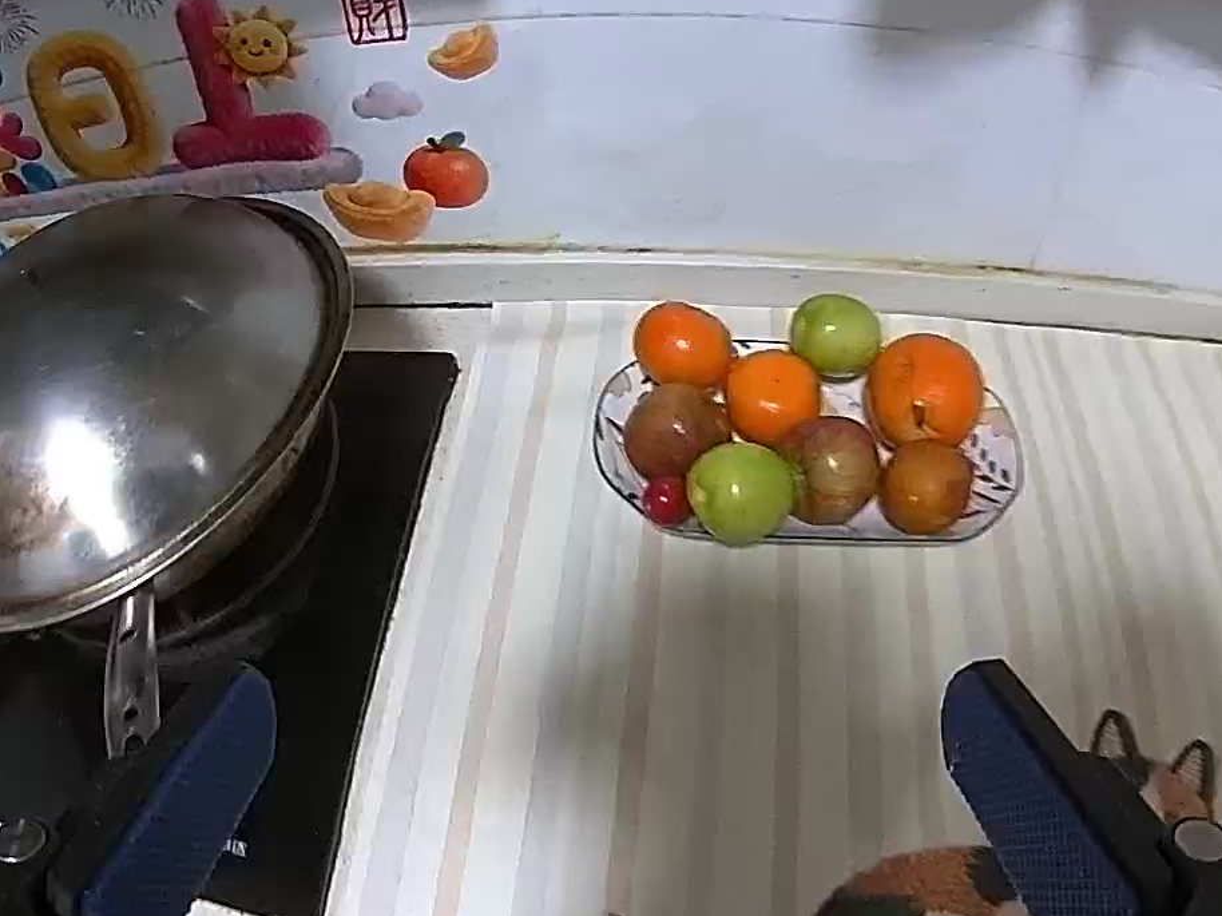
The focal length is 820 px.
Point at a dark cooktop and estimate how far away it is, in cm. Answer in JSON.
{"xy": [304, 595], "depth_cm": 47.0}
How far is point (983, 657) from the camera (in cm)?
42.7
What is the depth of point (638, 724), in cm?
41.9
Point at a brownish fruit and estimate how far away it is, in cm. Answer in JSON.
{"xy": [928, 480], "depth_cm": 43.5}
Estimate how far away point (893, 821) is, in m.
0.37
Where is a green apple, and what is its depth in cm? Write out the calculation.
Location: (742, 487)
Opposite edges: (704, 453), (777, 526)
Apparent span = √((777 - 704)² + (526 - 453)²) = 103 px
Actual span ≈ 5.6 cm
Distance = focal length · actual span / apparent span = 820 · 5.6 / 103 = 44.6 cm
